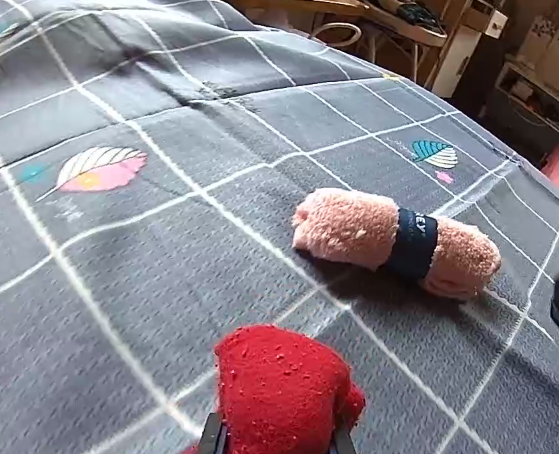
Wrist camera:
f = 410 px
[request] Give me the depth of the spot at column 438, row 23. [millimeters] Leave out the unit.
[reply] 1714
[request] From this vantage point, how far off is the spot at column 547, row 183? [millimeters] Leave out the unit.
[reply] 483
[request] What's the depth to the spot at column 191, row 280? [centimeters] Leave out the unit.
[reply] 21.1
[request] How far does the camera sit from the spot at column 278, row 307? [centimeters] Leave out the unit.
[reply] 20.9
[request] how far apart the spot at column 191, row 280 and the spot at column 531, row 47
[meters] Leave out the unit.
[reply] 2.796
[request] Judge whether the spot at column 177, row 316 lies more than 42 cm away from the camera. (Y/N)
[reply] N
